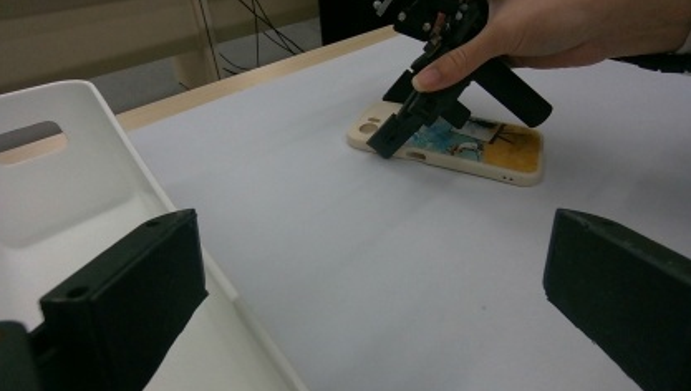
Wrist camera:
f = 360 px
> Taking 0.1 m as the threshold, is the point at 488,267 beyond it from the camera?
Yes.
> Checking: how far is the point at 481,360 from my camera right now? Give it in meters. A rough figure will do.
0.19
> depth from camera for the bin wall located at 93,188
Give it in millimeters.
263
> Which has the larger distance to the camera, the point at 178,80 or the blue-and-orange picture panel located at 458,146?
point at 178,80
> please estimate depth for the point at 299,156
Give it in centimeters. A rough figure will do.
33
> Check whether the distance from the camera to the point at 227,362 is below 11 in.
Yes.
